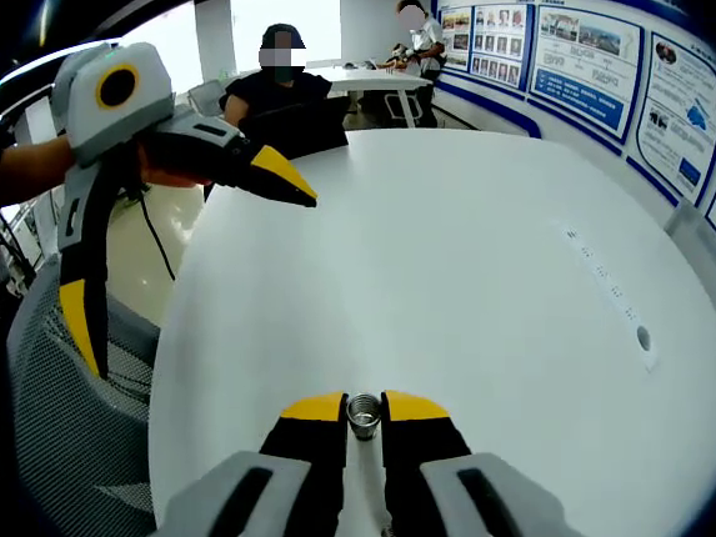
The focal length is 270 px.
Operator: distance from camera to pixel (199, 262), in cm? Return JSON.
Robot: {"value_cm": 30.9}
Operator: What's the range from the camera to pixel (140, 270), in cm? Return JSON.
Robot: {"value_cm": 142.2}
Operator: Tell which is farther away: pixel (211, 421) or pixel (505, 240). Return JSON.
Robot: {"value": "pixel (505, 240)"}
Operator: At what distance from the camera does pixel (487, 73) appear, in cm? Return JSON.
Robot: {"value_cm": 224.7}
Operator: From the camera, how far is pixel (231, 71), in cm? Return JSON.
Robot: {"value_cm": 297.5}
